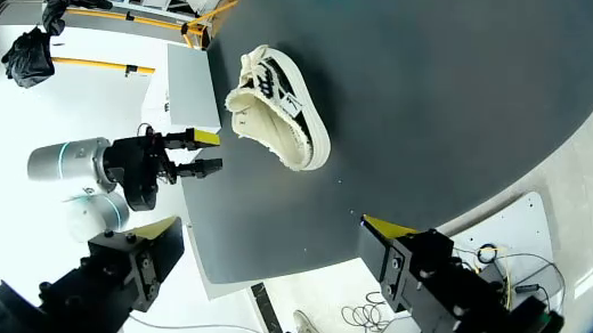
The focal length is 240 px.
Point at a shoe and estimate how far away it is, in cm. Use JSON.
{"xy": [253, 105], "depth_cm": 39.5}
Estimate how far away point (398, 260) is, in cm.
7.1
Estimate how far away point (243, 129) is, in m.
0.398
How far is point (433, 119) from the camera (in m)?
0.246
